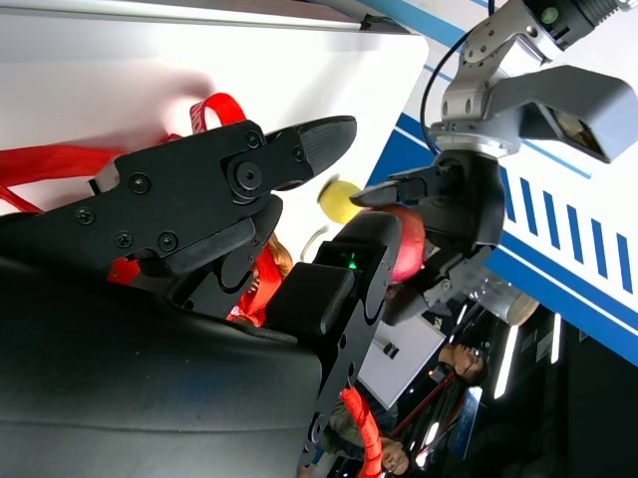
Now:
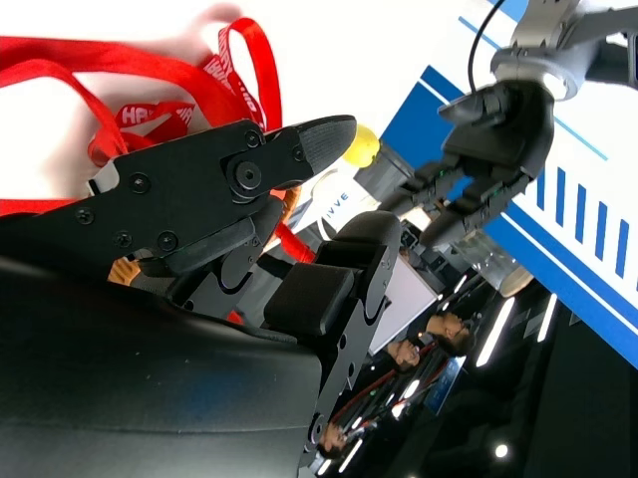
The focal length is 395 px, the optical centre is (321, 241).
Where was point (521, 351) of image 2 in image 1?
[537, 375]
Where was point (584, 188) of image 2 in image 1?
[573, 208]
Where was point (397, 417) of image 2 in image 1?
[422, 467]
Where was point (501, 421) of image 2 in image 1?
[533, 456]
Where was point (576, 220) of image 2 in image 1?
[572, 241]
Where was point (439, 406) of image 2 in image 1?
[464, 448]
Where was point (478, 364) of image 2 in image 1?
[495, 396]
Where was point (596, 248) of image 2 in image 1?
[598, 266]
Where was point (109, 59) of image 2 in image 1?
[52, 164]
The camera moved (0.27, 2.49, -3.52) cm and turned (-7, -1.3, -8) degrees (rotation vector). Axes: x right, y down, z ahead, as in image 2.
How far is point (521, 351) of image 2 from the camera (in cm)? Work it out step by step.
Match in image 1: (537, 375)
Lens distortion: small
With the camera's turn undone = (537, 375) rotated by (7, 1.3, 8) degrees = (523, 353)
Shift in x = 523 - 521 = 2 px, too small to triangulate
Depth by eye ≈ 428.6 cm
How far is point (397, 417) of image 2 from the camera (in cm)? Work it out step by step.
Match in image 1: (422, 467)
Lens distortion: small
With the camera's turn undone = (422, 467) rotated by (7, 1.3, 8) degrees = (398, 419)
Shift in y = 419 - 417 = 2 px, too small to triangulate
Depth by eye ≈ 465.7 cm
